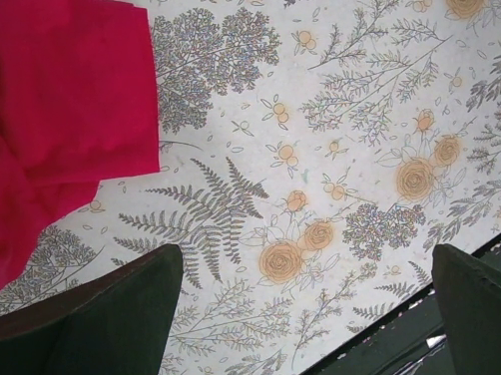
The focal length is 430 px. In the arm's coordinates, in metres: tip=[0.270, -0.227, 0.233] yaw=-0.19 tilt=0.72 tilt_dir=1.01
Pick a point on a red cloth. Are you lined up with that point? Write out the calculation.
Red cloth: pixel (0, 130)
Spot straight below the gripper: (231, 162)
Gap right in the picture ≈ -0.156 m
Gap up in the picture ≈ 0.031 m
Picture right, in the arm's axes = (cos(yaw), sin(yaw)) = (cos(-0.19), sin(-0.19)) = (0.982, -0.189)
Picture up, in the arm's axes = (-sin(yaw), cos(yaw)) = (0.189, 0.982)
Move = gap right × picture right + gap up × picture up = -0.156 × (0.982, -0.189) + 0.031 × (0.189, 0.982) = (-0.147, 0.060) m
Target = tip + move = (0.270, -0.227) + (-0.147, 0.060) = (0.123, -0.167) m
Distance to move = √((-0.147)² + 0.060²) = 0.159 m
Lined up (within 0.02 m)? 0.159 ≥ 0.02, so no
